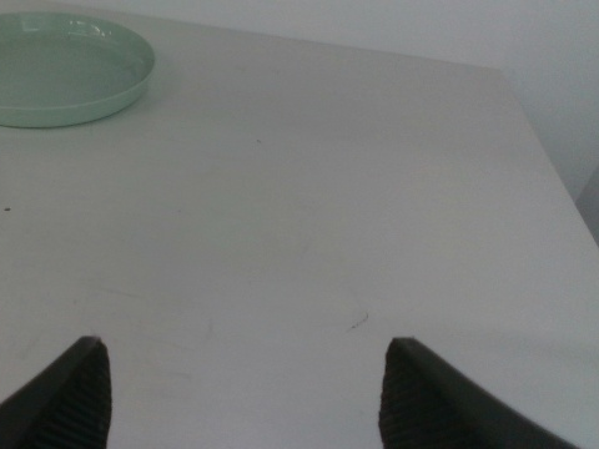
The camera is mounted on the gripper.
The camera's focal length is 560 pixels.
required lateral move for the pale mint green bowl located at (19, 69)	left
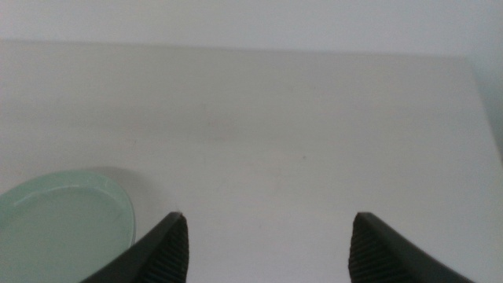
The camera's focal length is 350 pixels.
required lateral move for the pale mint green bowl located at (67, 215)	left
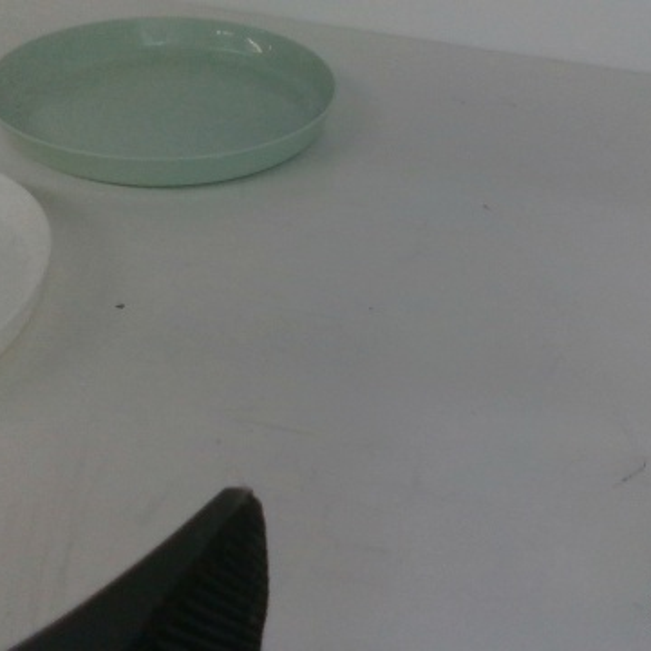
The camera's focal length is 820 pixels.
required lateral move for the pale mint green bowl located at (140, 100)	left
